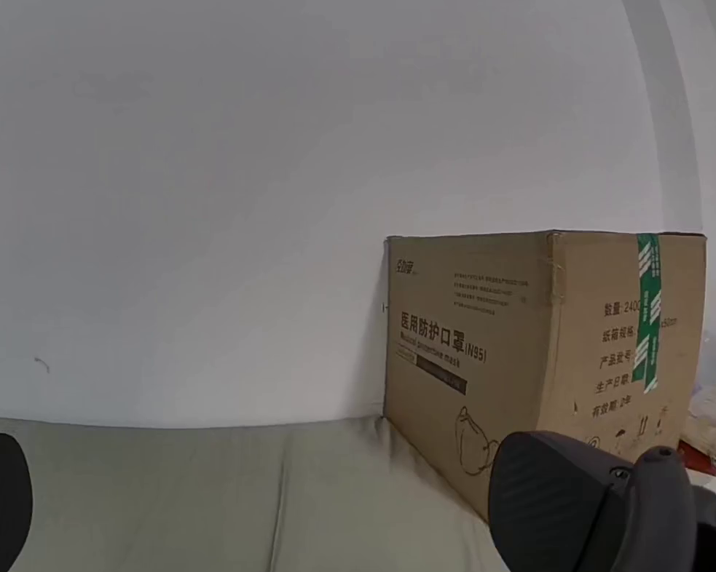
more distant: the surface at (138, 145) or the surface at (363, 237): The surface at (363, 237).
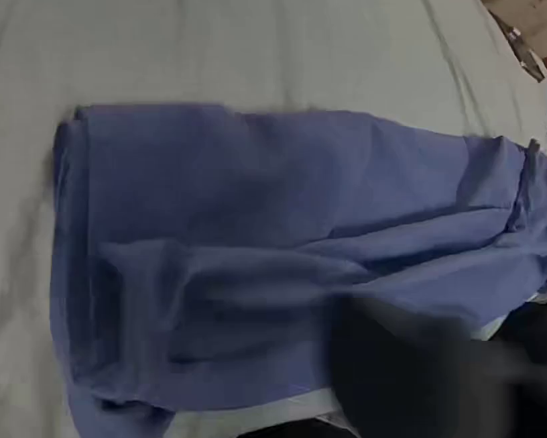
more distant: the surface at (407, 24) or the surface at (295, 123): The surface at (407, 24).
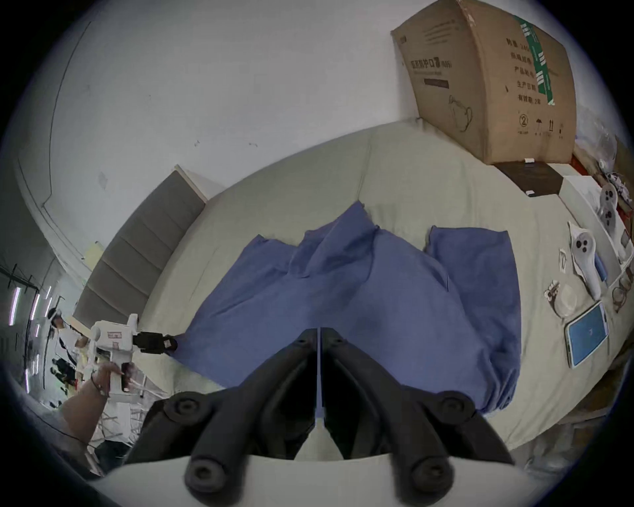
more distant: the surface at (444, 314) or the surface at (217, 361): The surface at (217, 361).
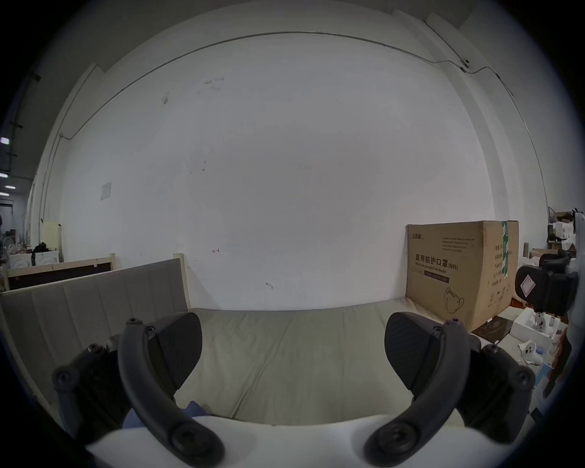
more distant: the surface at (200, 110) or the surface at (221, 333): The surface at (200, 110).
